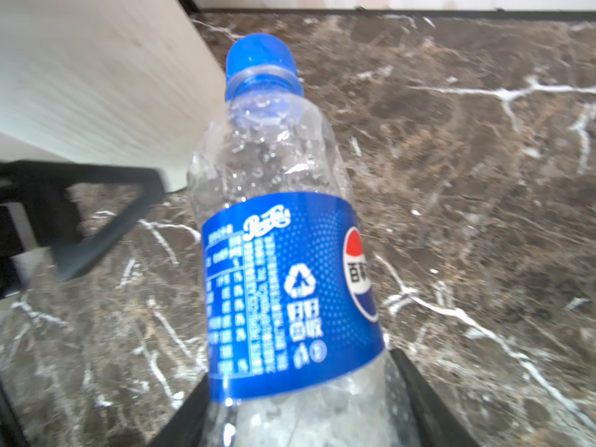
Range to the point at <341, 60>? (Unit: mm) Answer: ~346 mm
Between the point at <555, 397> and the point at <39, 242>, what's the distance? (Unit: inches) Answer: ~13.9 in
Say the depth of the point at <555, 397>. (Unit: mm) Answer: ~172 mm
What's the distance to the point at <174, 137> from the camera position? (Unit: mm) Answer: ~320 mm
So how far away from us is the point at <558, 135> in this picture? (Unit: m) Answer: ~0.216 m
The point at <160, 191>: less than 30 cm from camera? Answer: yes
